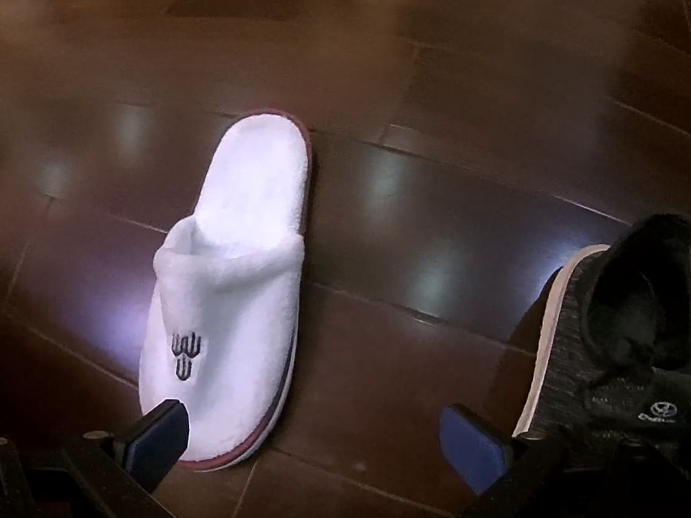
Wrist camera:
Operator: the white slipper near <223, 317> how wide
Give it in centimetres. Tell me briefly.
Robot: 10 cm wide.
